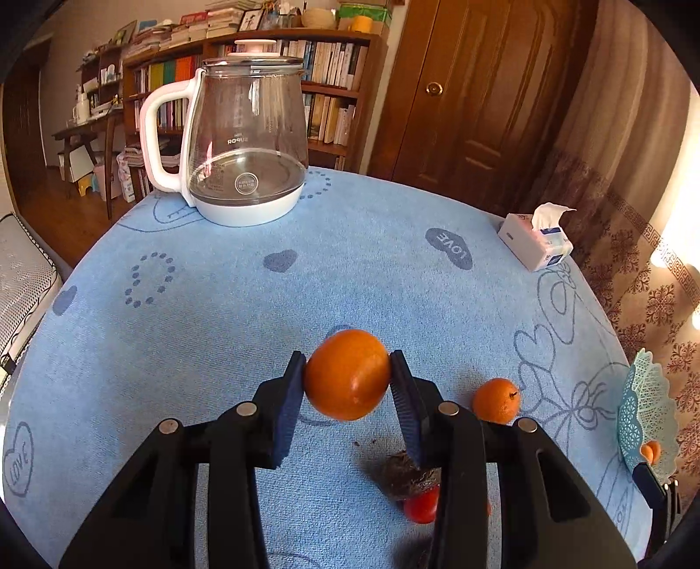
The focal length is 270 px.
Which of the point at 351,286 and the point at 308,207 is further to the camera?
the point at 308,207

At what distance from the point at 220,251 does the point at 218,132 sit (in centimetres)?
12.4

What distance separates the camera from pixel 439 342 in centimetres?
22.4

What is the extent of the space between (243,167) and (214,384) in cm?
20.3

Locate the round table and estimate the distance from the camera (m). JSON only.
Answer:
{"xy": [372, 263], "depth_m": 0.276}

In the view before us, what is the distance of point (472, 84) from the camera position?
0.844 meters

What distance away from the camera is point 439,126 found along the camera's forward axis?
102.9cm

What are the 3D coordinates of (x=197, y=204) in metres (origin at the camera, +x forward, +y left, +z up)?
(0.267, 0.174, 0.098)

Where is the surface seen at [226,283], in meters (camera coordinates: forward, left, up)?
(0.219, 0.106, 0.005)

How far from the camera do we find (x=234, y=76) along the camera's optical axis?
17.8cm

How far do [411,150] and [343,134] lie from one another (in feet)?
1.159

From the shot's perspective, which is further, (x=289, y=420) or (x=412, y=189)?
(x=412, y=189)

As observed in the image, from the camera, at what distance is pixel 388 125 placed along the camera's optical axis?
1099 millimetres

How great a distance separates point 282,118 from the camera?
0.237 metres

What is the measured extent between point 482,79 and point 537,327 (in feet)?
3.875

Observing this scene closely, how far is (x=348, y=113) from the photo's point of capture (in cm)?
93.6

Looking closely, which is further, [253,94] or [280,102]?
[280,102]

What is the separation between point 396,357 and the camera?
114 millimetres

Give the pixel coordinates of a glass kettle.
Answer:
(247, 145)
